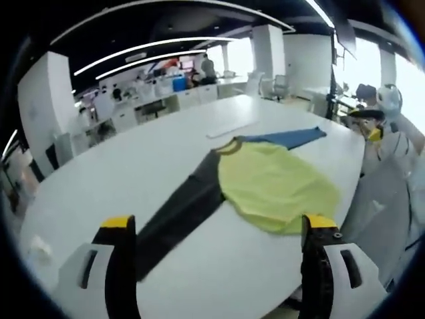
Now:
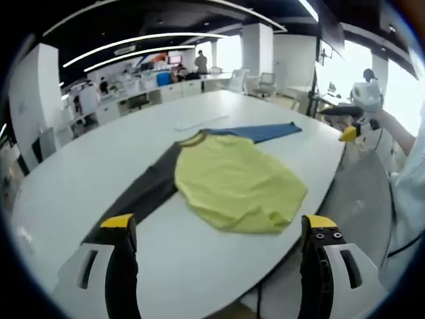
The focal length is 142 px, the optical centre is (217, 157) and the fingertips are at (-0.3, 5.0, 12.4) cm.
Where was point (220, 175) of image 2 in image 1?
[265, 182]
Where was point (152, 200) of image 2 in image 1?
[200, 210]
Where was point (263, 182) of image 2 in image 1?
[305, 187]
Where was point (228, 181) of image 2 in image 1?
[273, 188]
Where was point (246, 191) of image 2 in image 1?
[292, 197]
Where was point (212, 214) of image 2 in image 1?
[264, 220]
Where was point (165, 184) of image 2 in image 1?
[212, 193]
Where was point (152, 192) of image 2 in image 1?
[200, 202]
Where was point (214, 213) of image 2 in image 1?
[265, 218]
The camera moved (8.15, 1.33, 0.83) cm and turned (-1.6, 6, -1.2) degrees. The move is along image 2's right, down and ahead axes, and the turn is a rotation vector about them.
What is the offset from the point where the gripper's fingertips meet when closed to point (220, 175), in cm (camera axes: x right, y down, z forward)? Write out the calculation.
In image 1: (265, 182)
Lens distortion: too large to triangulate
Estimated depth: about 37.0 cm
Right of the camera = (x - centre x) * depth / focal length = (220 - 217) * 37.0 / 142 = 0.8 cm
Down from the camera = (y - centre y) * depth / focal length = (175 - 157) * 37.0 / 142 = 4.7 cm
From the fingertips = (right, down, depth) - fingertips = (0.8, 4.7, 37.0) - (-0.3, 5.0, 12.4) = (1.1, -0.3, 24.6) cm
Would closing now pinch that exact spot? no
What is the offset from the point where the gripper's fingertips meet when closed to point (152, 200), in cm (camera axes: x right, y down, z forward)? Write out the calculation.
In image 1: (200, 210)
Lens distortion: too large to triangulate
Estimated depth: about 30.2 cm
Right of the camera: about -15.6 cm
Down from the camera: about 10.4 cm
From the fingertips = (right, down, depth) - fingertips = (-15.6, 10.4, 30.2) - (-0.3, 5.0, 12.4) = (-15.3, 5.4, 17.8) cm
Would closing now pinch that exact spot? no
